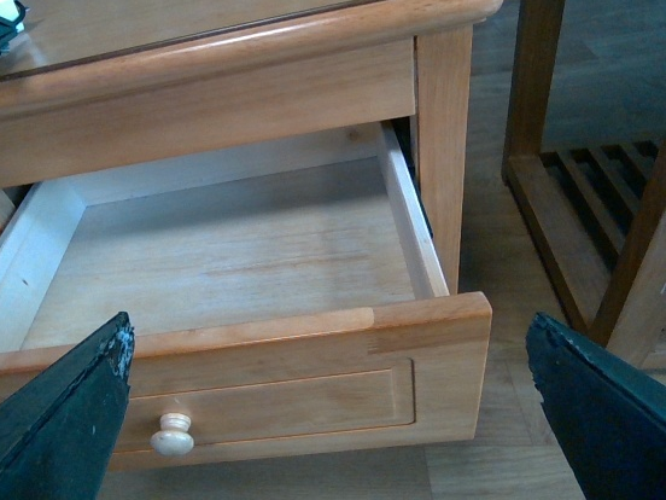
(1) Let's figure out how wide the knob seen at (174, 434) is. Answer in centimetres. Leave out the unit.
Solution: 2.2
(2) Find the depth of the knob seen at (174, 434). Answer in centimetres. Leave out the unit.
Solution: 27.3
